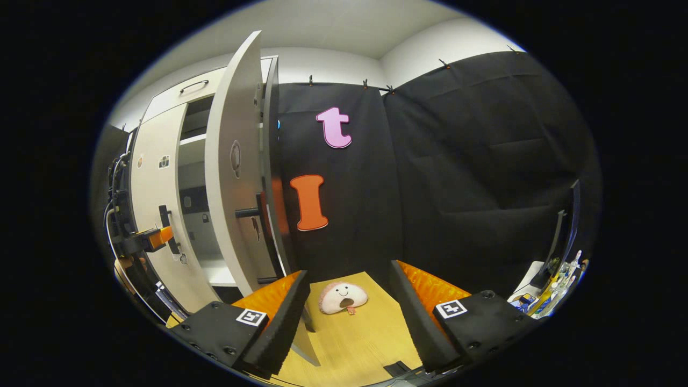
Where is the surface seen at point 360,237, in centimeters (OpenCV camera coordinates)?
(4.1, 11.7, 42.9)

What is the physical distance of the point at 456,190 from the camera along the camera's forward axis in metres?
0.32

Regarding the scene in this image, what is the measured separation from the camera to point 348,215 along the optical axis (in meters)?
0.42

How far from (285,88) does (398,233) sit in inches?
21.69

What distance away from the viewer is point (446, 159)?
33.0 centimetres

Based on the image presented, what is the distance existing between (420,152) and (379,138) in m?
0.12

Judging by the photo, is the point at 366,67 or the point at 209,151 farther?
the point at 366,67

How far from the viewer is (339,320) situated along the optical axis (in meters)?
0.23

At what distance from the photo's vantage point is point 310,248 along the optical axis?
15.40 inches

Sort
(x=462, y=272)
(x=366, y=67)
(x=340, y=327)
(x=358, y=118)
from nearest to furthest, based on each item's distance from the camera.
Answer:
(x=340, y=327)
(x=462, y=272)
(x=358, y=118)
(x=366, y=67)

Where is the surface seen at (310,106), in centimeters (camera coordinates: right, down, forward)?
(-8.7, -26.2, 37.6)

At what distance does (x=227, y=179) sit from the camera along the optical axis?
6.5cm

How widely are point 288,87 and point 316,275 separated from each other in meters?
0.57

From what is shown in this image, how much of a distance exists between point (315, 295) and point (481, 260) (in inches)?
14.77

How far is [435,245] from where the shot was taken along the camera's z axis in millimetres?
368

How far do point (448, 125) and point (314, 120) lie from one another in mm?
318

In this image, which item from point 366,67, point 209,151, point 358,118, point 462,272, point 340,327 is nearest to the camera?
point 209,151

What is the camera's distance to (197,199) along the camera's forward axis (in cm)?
22.1

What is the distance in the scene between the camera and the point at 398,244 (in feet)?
1.50

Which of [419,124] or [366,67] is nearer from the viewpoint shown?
[419,124]

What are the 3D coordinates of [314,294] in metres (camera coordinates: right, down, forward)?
(-0.069, 0.244, 0.323)

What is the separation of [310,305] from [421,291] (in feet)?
0.95
